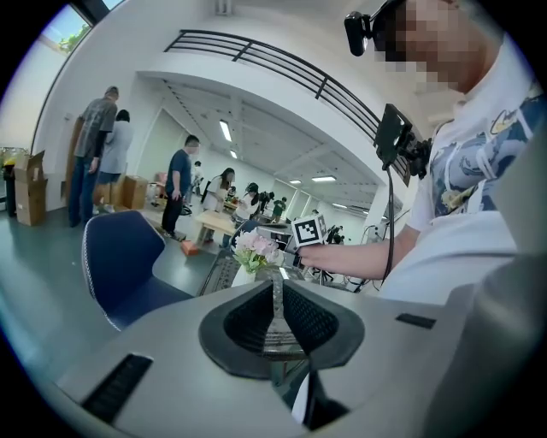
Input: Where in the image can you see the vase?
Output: (244, 276)
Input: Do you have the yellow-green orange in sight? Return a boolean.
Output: False
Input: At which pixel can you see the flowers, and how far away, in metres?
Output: (255, 251), 0.38 metres
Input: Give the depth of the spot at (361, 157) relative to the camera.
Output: 1.95 metres.
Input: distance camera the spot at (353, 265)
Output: 0.30 metres.
